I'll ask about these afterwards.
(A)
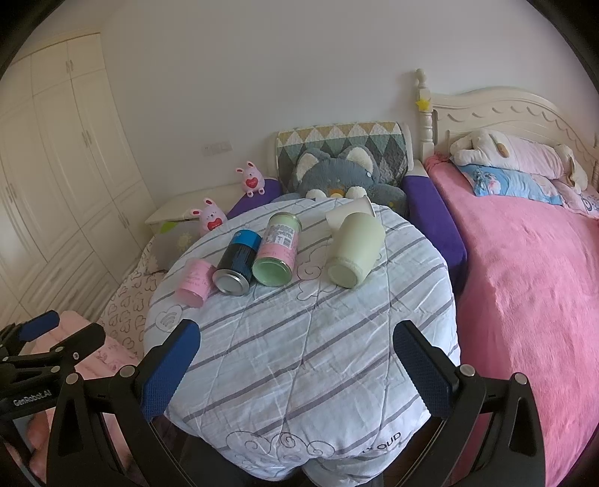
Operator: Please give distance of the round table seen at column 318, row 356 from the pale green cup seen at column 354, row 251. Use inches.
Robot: Best guess: 5.9 inches.
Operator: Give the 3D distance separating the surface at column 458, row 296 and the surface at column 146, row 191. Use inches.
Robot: Around 92.5 inches, point to point.
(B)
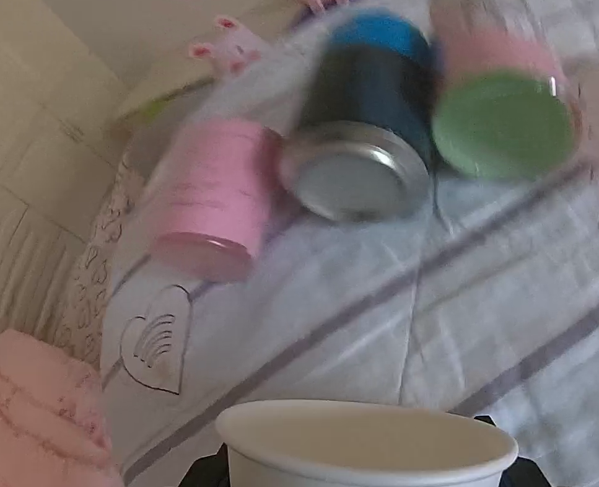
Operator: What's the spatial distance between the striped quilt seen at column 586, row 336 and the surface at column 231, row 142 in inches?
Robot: About 7.3 inches apart.
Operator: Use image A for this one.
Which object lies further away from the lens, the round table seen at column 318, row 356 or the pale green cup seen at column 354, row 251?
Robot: The pale green cup sits farther back.
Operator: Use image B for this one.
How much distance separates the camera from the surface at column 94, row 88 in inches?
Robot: Looks like 63.3 inches.
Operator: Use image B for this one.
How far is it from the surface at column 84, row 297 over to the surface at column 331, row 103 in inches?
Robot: approx 49.1 inches
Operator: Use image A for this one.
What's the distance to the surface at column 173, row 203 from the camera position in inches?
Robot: About 64.2 inches from the camera.
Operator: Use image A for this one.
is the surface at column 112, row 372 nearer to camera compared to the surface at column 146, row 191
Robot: Yes
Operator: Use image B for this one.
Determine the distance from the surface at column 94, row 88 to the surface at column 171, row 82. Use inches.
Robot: roughly 27.2 inches
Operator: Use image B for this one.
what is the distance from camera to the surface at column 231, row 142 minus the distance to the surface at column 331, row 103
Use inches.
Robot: It's 1.4 inches deeper.
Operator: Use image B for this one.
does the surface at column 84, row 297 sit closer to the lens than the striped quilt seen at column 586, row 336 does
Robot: No
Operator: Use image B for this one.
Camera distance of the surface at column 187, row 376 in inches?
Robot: Somewhere near 7.3 inches.
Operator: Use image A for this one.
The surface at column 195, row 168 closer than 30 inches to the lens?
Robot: No
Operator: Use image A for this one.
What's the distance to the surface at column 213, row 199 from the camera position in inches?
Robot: The depth is 57.0 inches.
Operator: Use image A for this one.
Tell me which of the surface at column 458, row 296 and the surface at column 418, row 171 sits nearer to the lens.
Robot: The surface at column 458, row 296 is the nearer one.
